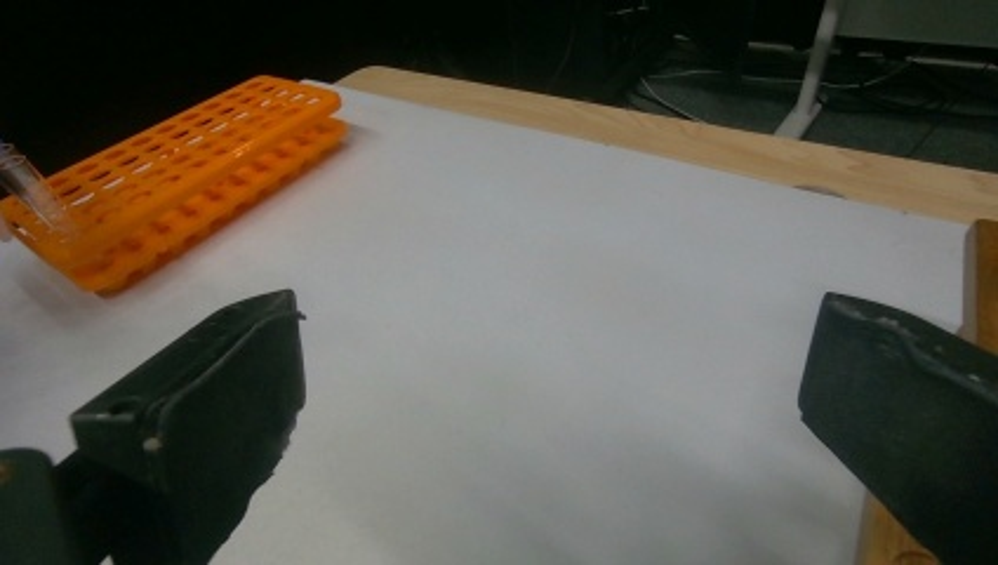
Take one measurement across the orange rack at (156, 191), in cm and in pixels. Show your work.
Real size ≈ 23.2 cm
Edges: (41, 256), (337, 107)
Size in pixels = √((337 - 41)² + (256 - 107)²) = 331 px
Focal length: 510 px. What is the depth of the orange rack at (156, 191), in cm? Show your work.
Depth = focal length · real size / size in pixels = 510 · 23.2 / 331 = 35.7 cm
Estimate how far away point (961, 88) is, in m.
1.52
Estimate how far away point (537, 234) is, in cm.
34.0
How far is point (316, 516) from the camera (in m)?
0.22
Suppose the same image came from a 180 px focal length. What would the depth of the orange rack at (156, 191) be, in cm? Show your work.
Depth = focal length · real size / size in pixels = 180 · 23.2 / 331 = 12.6 cm
